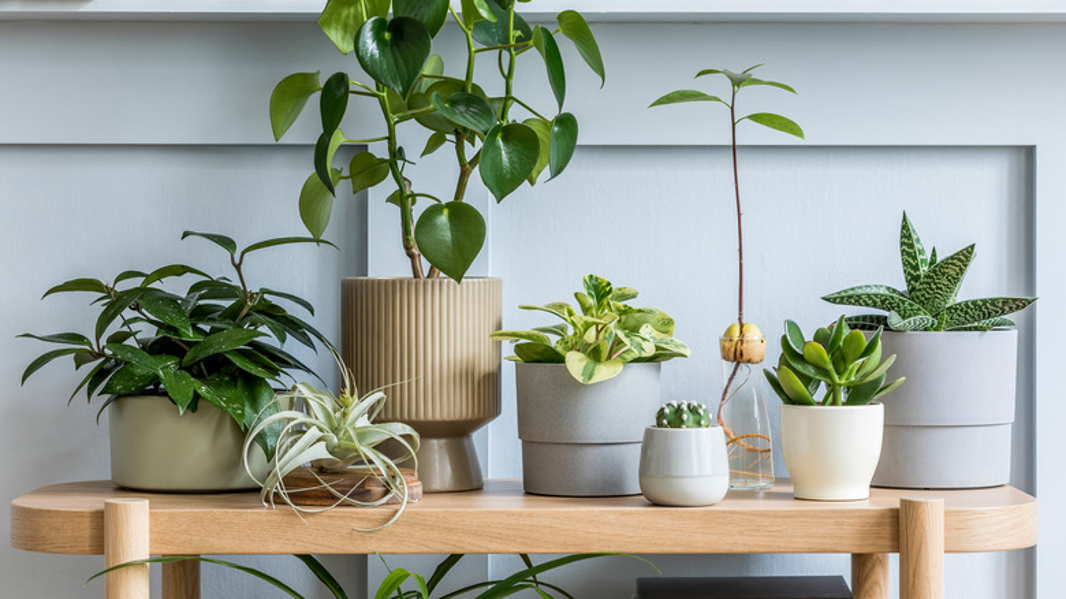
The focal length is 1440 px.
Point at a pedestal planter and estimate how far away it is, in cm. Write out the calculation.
Pixel: (429, 365)
Edge pixels: (397, 281), (473, 488)
Size in pixels = √((473 − 397)² + (488 − 281)²) = 221 px
True size ≈ 21.5 cm
Distance from the camera = focal length × true size ÷ size in pixels = 1440 × 21.5 ÷ 221 = 140.1 cm
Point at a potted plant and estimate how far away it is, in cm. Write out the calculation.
Pixel: (744, 335)
Edge pixels: (727, 69), (748, 487)
Size in pixels = √((748 − 727)² + (487 − 69)²) = 419 px
True size ≈ 41.7 cm
Distance from the camera = focal length × true size ÷ size in pixels = 1440 × 41.7 ÷ 419 = 143.3 cm
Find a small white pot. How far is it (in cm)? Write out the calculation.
Pixel: (831, 449)
Edge pixels: (785, 456), (880, 442)
Size in pixels = √((880 − 785)² + (456 − 442)²) = 96 px
True size ≈ 8.9 cm
Distance from the camera = focal length × true size ÷ size in pixels = 1440 × 8.9 ÷ 96 = 133.5 cm
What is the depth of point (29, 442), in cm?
159.9
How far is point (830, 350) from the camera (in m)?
1.346
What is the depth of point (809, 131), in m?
1.597
